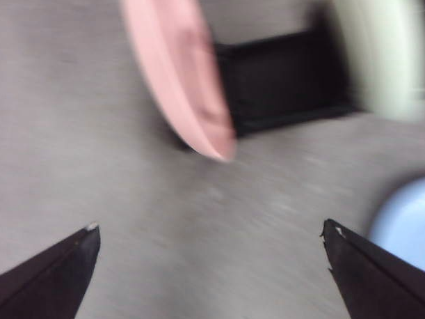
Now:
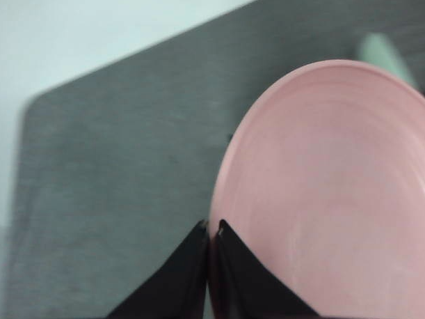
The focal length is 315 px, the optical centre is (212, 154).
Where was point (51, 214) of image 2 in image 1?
out of view
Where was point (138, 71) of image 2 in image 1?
out of view
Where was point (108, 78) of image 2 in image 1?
out of view
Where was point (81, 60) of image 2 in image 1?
out of view
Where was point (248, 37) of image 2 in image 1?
out of view
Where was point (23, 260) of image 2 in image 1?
out of view
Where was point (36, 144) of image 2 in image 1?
out of view
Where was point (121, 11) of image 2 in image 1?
out of view
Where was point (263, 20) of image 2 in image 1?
out of view
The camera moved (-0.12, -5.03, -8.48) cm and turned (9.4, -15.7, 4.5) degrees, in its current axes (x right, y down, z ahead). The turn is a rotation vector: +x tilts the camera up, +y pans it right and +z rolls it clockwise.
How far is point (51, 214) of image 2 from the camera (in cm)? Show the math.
Same point in image 1: out of view, so can't triangulate
Depth ≈ 59.7 cm
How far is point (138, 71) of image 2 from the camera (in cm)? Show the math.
Same point in image 1: out of view, so can't triangulate
Depth ≈ 67.2 cm
